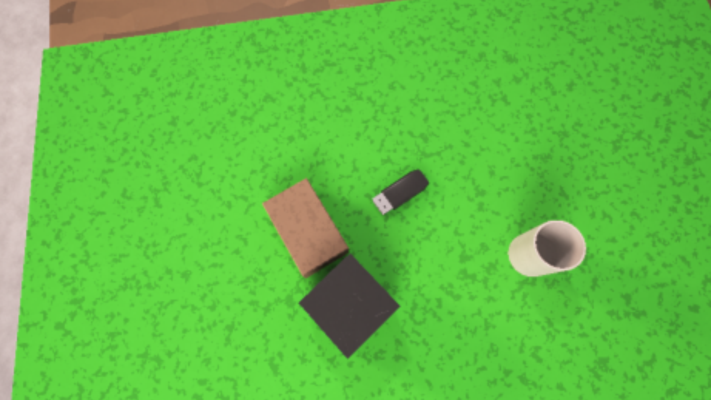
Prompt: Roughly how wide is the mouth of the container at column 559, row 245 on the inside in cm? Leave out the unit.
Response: 3

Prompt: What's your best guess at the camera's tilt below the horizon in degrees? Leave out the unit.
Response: 74

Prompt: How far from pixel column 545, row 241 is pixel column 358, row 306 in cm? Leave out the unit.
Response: 14

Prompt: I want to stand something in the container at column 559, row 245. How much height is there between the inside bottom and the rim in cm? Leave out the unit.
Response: 3

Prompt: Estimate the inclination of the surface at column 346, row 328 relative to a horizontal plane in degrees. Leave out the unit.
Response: 0

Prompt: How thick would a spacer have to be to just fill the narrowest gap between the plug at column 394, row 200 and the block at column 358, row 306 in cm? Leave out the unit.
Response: 4

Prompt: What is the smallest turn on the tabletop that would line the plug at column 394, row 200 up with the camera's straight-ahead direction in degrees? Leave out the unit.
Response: 56

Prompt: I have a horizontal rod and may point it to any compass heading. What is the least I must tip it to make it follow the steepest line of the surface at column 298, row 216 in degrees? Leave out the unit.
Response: 0

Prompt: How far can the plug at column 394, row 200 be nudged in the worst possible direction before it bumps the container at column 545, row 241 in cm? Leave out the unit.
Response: 7

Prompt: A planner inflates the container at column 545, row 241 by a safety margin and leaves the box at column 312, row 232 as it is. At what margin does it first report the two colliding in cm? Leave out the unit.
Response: 11

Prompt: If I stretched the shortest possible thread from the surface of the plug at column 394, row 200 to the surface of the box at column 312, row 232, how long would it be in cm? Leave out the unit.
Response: 3

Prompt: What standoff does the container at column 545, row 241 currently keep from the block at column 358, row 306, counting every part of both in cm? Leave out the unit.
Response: 9

